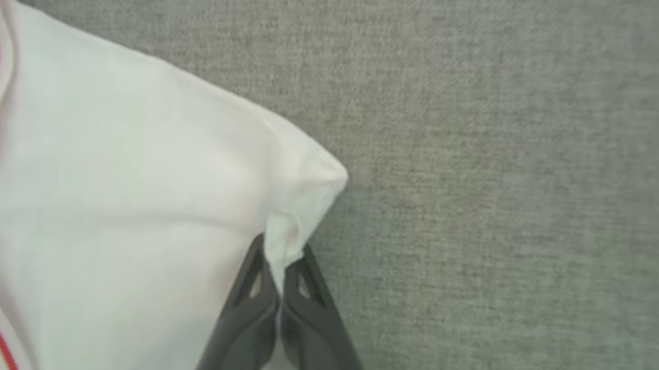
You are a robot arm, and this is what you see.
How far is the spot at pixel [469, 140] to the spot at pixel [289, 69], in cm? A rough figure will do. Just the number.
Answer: 4
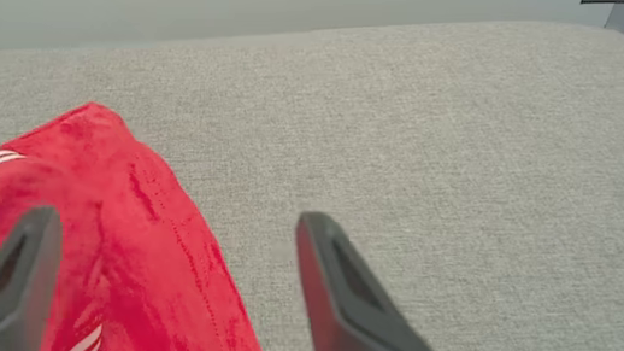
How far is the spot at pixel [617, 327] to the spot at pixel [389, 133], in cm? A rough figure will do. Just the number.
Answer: 14
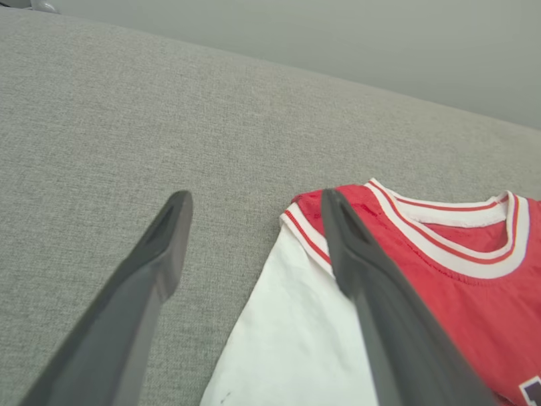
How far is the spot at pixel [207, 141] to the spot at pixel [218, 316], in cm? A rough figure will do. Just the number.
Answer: 13
